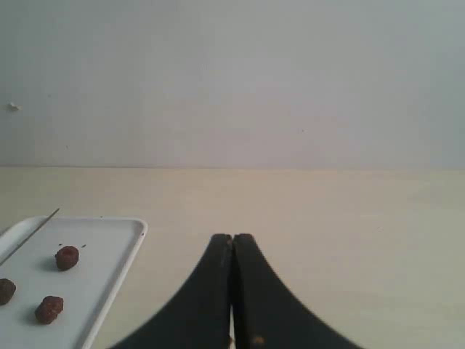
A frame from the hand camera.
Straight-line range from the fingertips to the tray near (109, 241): 406 mm.
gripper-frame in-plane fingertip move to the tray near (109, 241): Left: 160 mm, then down: 199 mm.
